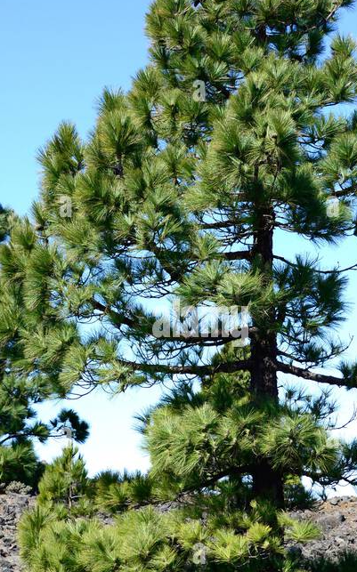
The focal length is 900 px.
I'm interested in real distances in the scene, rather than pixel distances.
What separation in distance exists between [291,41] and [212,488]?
5464mm

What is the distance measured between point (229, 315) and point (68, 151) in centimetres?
266

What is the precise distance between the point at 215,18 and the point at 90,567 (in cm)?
660

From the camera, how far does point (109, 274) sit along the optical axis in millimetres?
9709

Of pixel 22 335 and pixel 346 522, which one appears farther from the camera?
pixel 346 522

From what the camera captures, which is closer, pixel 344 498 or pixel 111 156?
pixel 111 156

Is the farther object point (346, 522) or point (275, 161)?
point (346, 522)

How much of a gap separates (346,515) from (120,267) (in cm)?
1506

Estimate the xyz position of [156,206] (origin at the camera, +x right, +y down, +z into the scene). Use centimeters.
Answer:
(-22, -79, 913)

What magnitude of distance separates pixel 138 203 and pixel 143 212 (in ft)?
0.59

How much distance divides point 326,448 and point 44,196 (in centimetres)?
430

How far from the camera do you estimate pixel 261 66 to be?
10.3 m

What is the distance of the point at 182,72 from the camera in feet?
35.3

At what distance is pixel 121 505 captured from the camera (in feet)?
34.0

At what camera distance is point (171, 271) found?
956cm

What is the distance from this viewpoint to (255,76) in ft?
31.8

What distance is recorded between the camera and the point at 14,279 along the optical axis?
34.1 ft

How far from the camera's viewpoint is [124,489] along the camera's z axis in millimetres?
10194

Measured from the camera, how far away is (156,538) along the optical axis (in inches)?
371

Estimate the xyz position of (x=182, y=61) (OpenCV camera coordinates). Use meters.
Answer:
(0.04, -2.58, 10.64)

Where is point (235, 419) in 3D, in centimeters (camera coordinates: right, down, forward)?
(59, 138, 917)
